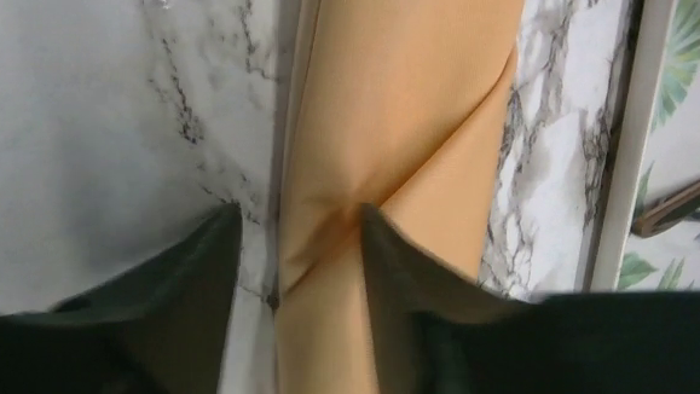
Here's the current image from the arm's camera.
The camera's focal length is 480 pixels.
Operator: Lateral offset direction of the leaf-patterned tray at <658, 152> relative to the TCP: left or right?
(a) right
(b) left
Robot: a
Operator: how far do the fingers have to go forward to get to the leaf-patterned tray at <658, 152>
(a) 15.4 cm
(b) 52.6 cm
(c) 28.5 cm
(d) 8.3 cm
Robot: d
